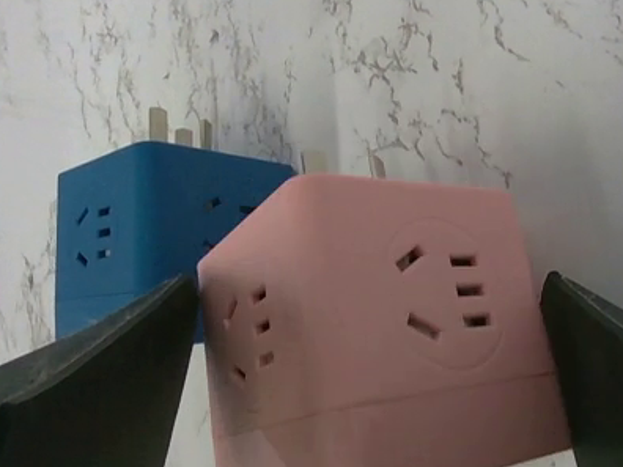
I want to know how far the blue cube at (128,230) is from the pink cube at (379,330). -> They're about 94 millimeters apart.
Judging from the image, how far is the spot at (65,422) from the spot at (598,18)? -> Just about 142 millimeters.
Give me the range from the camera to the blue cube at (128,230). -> 179 millimeters or so.
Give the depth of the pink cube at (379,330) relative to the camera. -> Roughly 113 millimeters.
